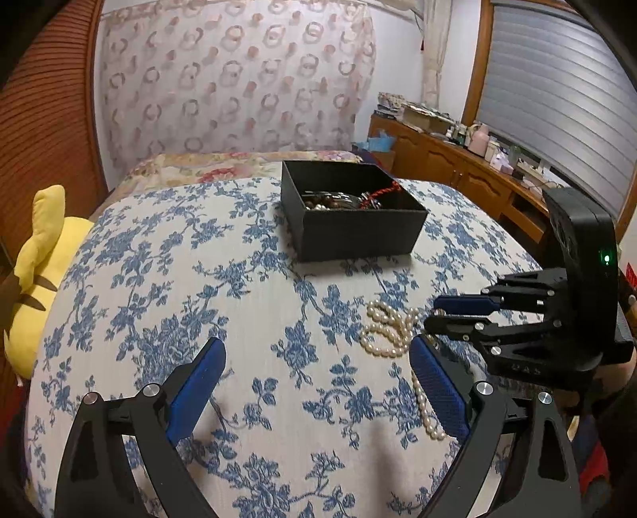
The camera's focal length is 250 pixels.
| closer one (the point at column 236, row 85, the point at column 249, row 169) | the point at column 249, row 169 |
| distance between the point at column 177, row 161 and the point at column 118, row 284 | 119.9 centimeters |
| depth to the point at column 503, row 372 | 10.6 centimeters |
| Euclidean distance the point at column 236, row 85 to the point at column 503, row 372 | 213.8 centimeters |
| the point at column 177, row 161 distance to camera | 105.4 centimeters |
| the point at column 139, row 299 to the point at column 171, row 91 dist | 201.2 centimeters |
